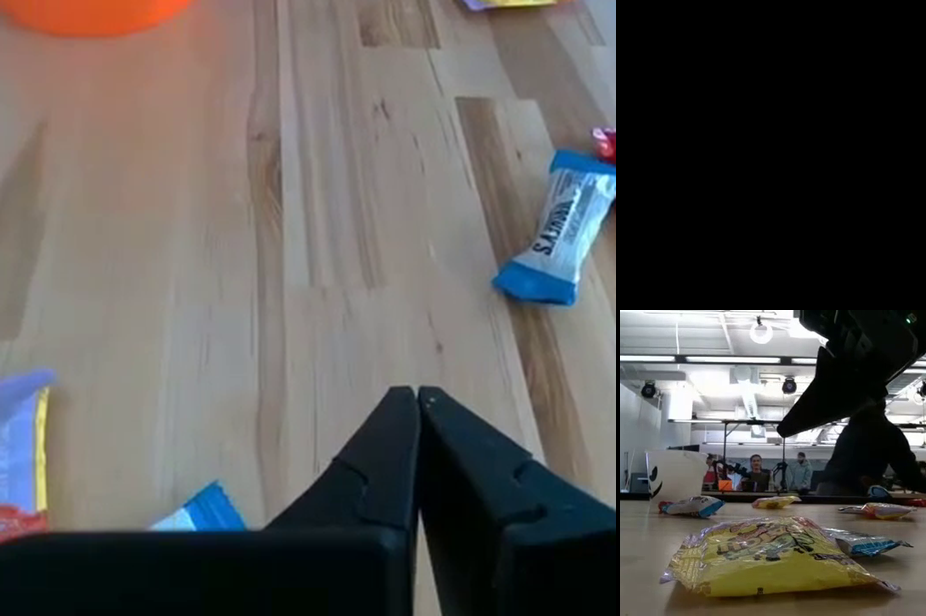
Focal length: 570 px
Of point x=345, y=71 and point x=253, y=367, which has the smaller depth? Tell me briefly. Point x=253, y=367 sits closer.
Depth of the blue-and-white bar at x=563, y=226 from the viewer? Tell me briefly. Depth: 21.2 cm.
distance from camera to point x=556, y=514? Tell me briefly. Somewhere near 5.8 cm.
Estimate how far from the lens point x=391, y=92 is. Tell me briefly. 28.7 cm, roughly.
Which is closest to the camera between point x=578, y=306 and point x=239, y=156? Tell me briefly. That's point x=578, y=306.
